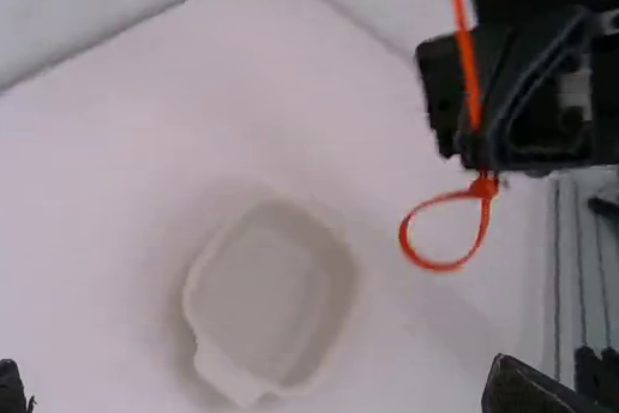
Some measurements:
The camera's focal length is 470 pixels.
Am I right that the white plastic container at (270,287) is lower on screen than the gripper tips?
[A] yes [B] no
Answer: B
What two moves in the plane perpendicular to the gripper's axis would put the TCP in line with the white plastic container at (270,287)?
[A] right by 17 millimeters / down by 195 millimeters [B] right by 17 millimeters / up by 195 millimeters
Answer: A
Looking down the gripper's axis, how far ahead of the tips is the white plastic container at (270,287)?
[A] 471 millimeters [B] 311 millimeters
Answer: B
